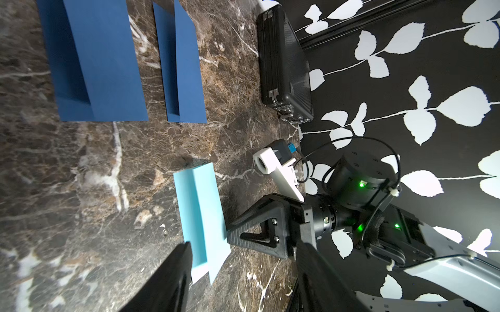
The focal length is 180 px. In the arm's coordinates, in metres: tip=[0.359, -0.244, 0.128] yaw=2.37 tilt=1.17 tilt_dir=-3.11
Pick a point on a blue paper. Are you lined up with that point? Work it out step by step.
Blue paper: at (87, 34)
Spot straight below the gripper: (136, 232)
Error right in the picture ~ -0.064 m
Error up in the picture ~ 0.132 m
Picture right, in the arm's axes = (cos(yaw), sin(yaw)) = (cos(2.37), sin(2.37)) = (-0.717, 0.697)
Picture up, in the arm's axes = (-sin(yaw), cos(yaw)) = (-0.697, -0.717)
Move = error right * picture right + error up * picture up = -0.064 * (-0.717, 0.697) + 0.132 * (-0.697, -0.717) = (-0.046, -0.139) m
New position = tip + move = (0.359, -0.244) + (-0.046, -0.139) = (0.313, -0.383) m
Distance to move = sqrt((-0.046)**2 + (-0.139)**2) = 0.146 m
Lined up (within 0.02 m)? 0.146 >= 0.02, so no
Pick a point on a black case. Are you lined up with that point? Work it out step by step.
Black case: at (285, 87)
Spot straight below the gripper: (136, 232)
Error right in the picture ~ 0.235 m
Error up in the picture ~ 0.244 m
Picture right, in the arm's axes = (cos(yaw), sin(yaw)) = (cos(2.37), sin(2.37)) = (-0.717, 0.697)
Picture up, in the arm's axes = (-sin(yaw), cos(yaw)) = (-0.697, -0.717)
Move = error right * picture right + error up * picture up = 0.235 * (-0.717, 0.697) + 0.244 * (-0.697, -0.717) = (-0.339, -0.011) m
New position = tip + move = (0.359, -0.244) + (-0.339, -0.011) = (0.020, -0.255) m
Distance to move = sqrt((-0.339)**2 + (-0.011)**2) = 0.339 m
Lined up (within 0.02 m)? 0.339 >= 0.02, so no
